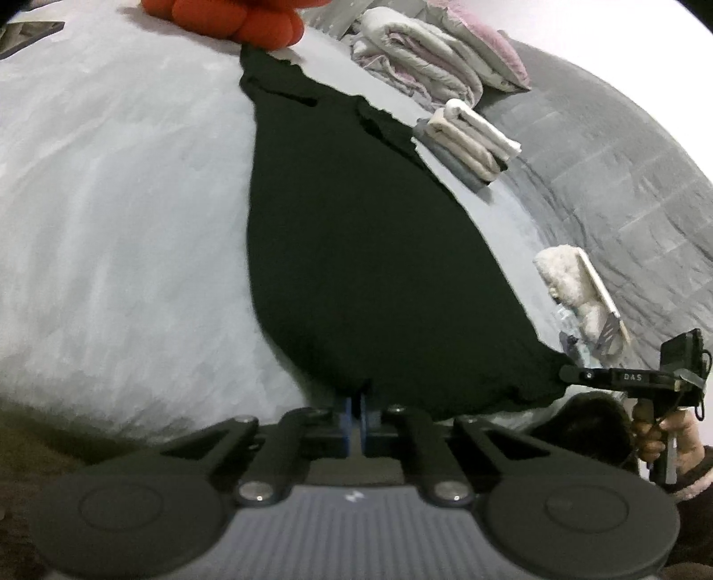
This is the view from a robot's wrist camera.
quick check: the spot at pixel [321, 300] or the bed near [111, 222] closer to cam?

the bed near [111, 222]

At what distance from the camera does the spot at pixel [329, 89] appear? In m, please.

0.490 m

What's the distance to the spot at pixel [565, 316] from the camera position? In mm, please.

540 mm

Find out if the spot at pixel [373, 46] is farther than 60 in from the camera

no

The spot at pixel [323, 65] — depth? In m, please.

0.624 m

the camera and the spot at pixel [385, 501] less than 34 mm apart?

no

